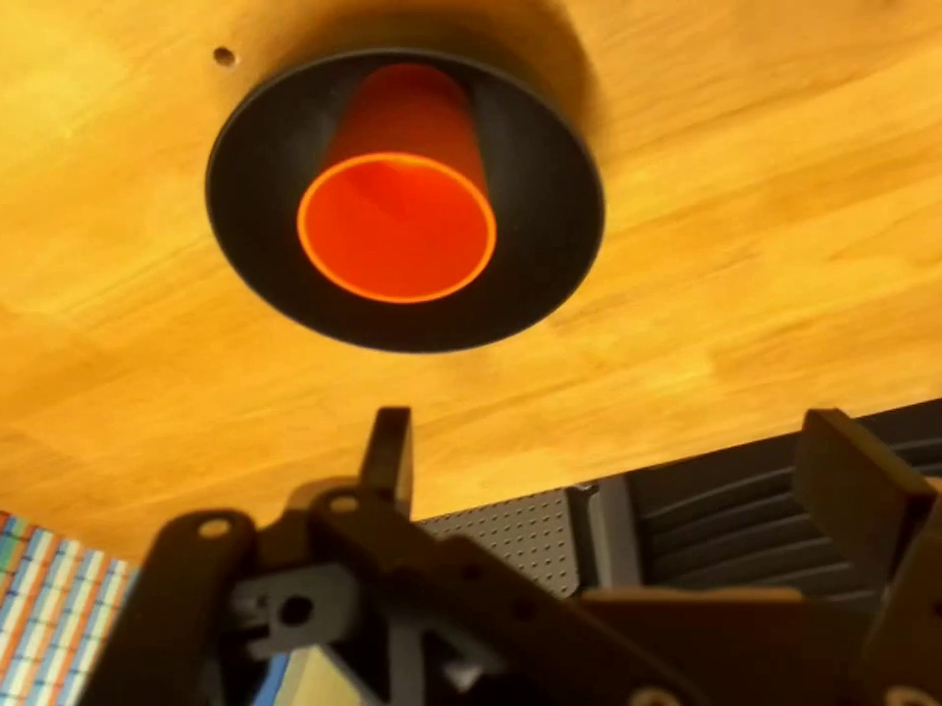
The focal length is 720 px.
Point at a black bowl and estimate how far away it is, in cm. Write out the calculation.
Pixel: (282, 124)
Edges: (206, 187), (604, 212)
Size in pixels = sqrt((604 - 206)^2 + (212 - 187)^2) = 399 px
True size: about 16.9 cm
Distance from the camera = focal length * true size / size in pixels = 720 * 16.9 / 399 = 30.5 cm
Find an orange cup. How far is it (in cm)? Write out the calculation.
Pixel: (395, 214)
Edges: (363, 296), (463, 90)
Size in pixels = sqrt((463 - 363)^2 + (296 - 90)^2) = 229 px
True size: about 10.1 cm
Distance from the camera = focal length * true size / size in pixels = 720 * 10.1 / 229 = 31.8 cm
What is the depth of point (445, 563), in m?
0.09
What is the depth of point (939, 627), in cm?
8.1
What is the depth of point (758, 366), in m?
0.50
